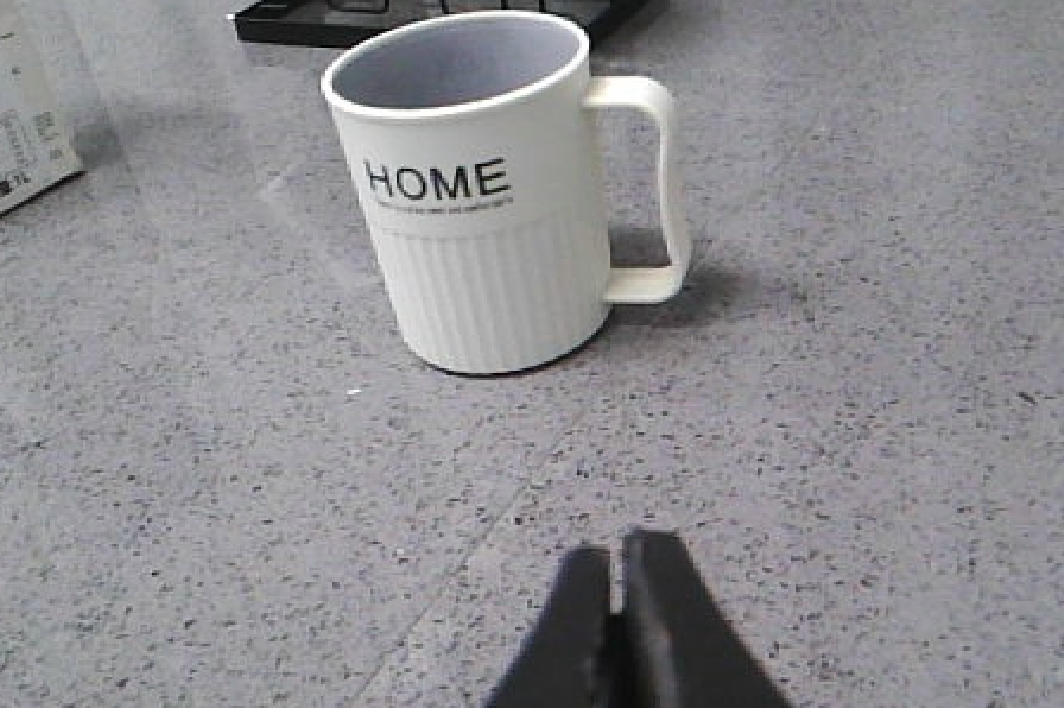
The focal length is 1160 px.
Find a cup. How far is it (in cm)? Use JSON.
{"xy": [464, 127], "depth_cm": 32.2}
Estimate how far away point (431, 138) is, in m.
0.324
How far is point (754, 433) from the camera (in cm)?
33.7
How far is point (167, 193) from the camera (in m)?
0.534
